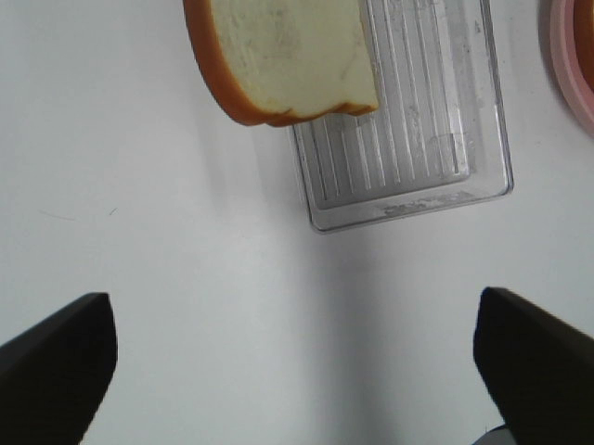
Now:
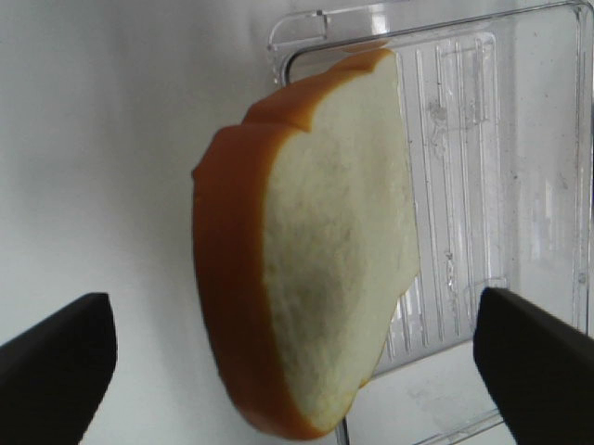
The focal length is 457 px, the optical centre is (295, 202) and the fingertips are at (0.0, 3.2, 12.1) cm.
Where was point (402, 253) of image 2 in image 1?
[348, 71]
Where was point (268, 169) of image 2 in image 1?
out of view
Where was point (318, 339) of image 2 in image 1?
[248, 46]
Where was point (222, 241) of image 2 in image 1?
out of view
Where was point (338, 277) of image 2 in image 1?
[267, 29]
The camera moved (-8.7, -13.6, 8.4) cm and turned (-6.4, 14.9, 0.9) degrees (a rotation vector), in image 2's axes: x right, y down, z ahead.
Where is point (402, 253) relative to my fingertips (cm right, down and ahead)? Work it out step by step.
Match in image 1: (348, 71)
Lens distortion: small
With the camera's turn undone = (348, 71) rotated by (6.4, -14.9, -0.9) degrees = (225, 13)
Disparity in y = 13 - 253 = -240 px
Pixels from centre = 13 - 202 = -189 px
Depth = (focal length × move down - pixels from centre × move ahead) / disparity = (457 × (-13.6) - (-189) × 8.4) / (-240) = (-6215.2 - (-1587.6)) / (-240) = -4627.6 / (-240) = 19.3 cm
Right of the camera = (x - centre x) × depth / focal length = (402 - 295) × 19.3 / 457 = 4.5 cm
Down from the camera = (y - centre y) × depth / focal length = (253 - 202) × 19.3 / 457 = 2.2 cm
From the fingertips = (right, down, depth) - fingertips = (4.5, 2.2, 19.3) - (0.0, 3.2, 12.1) = (4.5, -1.0, 7.2) cm
Between the fingers? no
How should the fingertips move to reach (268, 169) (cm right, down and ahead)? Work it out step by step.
Match in image 1: out of view, so can't triangulate
Depth ≈ 10.3 cm
Right of the camera = (x - centre x) × depth / focal length = (268 - 295) × 10.3 / 457 = -0.6 cm
Down from the camera = (y - centre y) × depth / focal length = (169 - 202) × 10.3 / 457 = -0.7 cm
From the fingertips = (right, down, depth) - fingertips = (-0.6, -0.7, 10.3) - (0.0, 3.2, 12.1) = (-0.6, -3.9, -1.8) cm
Between the fingers? no
